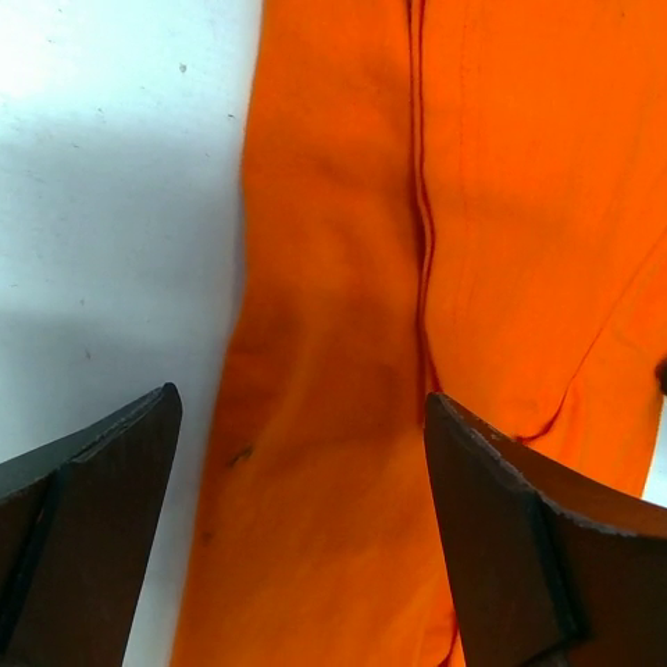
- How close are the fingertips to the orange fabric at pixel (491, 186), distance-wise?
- 3.8 inches
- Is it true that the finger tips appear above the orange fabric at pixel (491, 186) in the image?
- no
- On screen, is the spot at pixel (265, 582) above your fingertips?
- no
